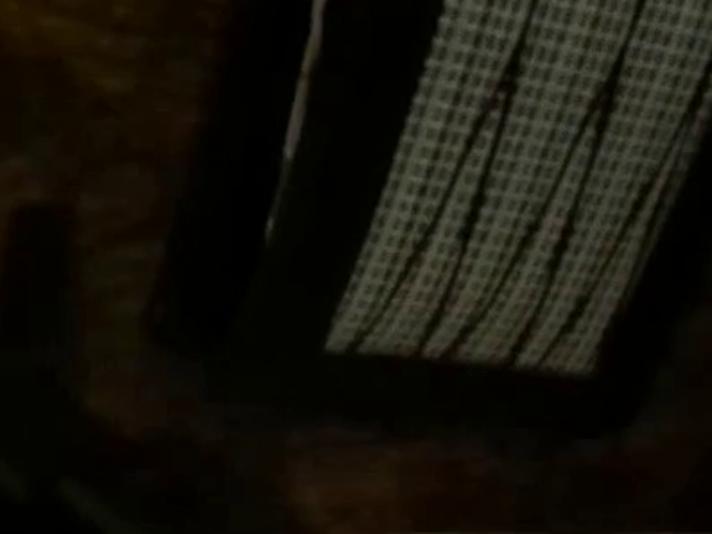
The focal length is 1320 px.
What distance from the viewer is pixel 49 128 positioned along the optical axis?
0.736ft

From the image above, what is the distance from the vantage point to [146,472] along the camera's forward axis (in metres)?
0.10

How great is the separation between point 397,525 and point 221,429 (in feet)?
0.15

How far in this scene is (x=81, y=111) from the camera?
8.85 inches

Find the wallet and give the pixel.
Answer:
(549, 90)

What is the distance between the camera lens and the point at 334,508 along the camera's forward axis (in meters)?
0.28

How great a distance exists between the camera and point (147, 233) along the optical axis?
23.9 cm

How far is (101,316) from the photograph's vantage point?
24.3 cm

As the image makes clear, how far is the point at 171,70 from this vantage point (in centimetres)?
22.6

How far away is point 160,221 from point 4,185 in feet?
0.10

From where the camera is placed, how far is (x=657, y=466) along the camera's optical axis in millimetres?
298

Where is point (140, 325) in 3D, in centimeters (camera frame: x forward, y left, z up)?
(24.6, 4.1, -1.1)

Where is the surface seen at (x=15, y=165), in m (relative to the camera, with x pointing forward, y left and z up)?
(0.226, 0.060, 0.018)
